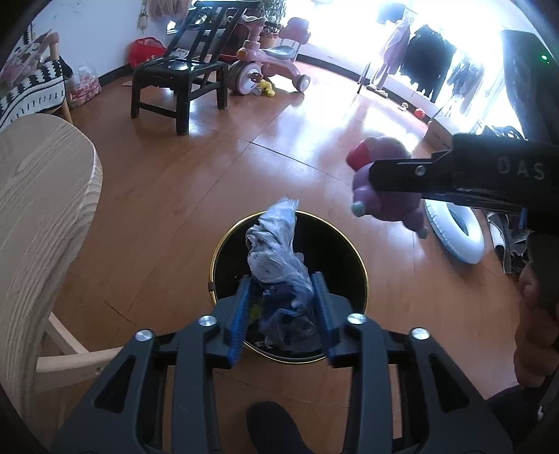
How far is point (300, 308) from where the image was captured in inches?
4.14

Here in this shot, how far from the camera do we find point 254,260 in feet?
0.38

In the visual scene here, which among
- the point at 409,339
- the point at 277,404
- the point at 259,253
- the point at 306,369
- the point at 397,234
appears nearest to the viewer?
the point at 409,339

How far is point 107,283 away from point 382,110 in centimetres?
242.7

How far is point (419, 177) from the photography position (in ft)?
0.31

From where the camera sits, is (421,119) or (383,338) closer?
(383,338)

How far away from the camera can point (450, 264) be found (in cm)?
78.4

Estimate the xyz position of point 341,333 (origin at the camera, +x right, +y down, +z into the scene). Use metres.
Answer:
(0.024, 0.042, 0.074)

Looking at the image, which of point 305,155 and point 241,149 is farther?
point 305,155

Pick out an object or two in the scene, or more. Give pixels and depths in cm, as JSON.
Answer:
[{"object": "black bin", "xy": [353, 260], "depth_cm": 35.5}, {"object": "crumpled plastic bag", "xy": [280, 258], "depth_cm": 11.5}]

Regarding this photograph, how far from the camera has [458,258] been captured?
2.538 feet

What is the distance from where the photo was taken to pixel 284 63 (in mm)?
1176

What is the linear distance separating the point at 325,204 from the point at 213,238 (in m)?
0.41

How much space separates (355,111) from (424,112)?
1.59m

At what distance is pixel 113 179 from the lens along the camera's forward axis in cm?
61.0

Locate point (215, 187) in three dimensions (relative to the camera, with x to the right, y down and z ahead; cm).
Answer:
(-21.8, -12.9, 69.4)

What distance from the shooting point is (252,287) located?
0.11 m

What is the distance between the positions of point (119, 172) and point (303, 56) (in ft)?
9.33
